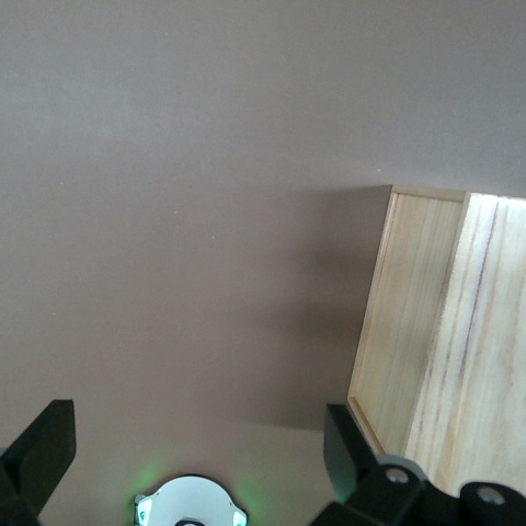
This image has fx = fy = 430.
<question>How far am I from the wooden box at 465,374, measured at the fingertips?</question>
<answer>39.2 cm</answer>
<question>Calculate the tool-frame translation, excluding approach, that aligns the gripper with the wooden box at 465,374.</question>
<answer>right: 26.4 cm / down: 7.6 cm</answer>
